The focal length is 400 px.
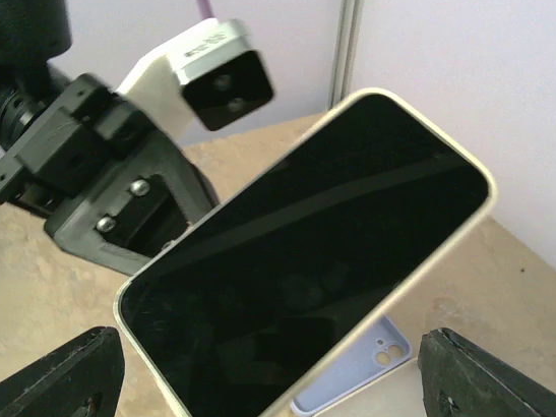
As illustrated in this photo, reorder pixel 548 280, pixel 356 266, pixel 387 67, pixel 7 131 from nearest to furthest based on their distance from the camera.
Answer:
pixel 356 266 < pixel 7 131 < pixel 548 280 < pixel 387 67

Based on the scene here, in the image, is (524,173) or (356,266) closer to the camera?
(356,266)

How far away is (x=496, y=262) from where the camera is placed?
54.3 cm

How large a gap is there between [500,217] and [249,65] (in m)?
0.540

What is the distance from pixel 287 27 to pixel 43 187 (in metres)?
0.640

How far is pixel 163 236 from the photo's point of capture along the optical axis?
0.642ft

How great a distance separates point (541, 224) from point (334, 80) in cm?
46.8

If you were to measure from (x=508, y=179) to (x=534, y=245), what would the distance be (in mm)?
98

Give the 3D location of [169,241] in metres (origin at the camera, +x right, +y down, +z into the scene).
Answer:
(-0.055, 0.017, 0.198)

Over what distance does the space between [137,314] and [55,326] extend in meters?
0.384

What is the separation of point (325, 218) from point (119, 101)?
9.8cm

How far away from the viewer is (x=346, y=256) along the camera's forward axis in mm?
150

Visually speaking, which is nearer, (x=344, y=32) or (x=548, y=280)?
(x=548, y=280)

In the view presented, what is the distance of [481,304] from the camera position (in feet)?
1.625

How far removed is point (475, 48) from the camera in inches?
21.51

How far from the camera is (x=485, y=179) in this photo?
0.157 metres

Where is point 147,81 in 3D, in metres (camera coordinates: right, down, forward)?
(-0.061, -0.060, 0.186)

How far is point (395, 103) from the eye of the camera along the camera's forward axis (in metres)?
0.172

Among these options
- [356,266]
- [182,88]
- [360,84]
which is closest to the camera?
[356,266]

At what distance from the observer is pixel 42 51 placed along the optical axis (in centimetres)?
19.2

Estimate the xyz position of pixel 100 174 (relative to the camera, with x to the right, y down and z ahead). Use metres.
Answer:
(-0.077, -0.015, 0.169)

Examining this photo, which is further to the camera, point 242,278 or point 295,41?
point 295,41

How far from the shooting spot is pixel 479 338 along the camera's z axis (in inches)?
18.18
